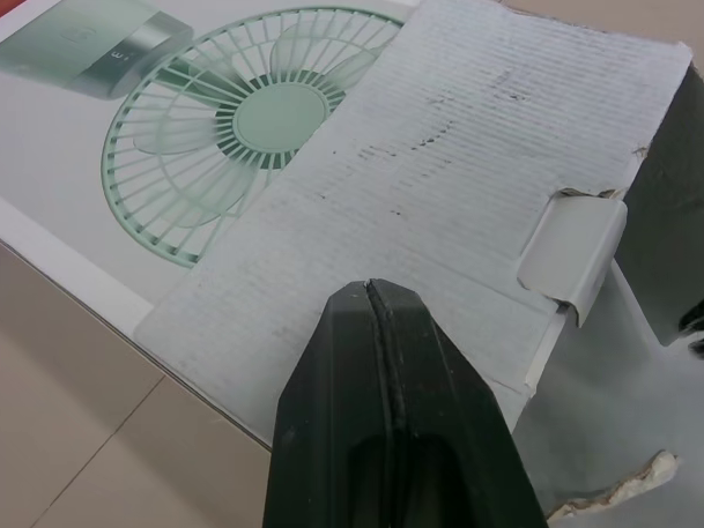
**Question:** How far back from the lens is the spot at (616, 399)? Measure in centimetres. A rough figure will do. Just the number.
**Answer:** 16

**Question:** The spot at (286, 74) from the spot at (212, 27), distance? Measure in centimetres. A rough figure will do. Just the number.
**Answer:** 4

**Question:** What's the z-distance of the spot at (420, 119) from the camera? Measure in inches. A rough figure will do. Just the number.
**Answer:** 5

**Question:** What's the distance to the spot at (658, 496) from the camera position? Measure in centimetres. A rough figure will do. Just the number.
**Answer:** 14

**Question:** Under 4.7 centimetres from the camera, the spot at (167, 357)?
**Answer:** No.

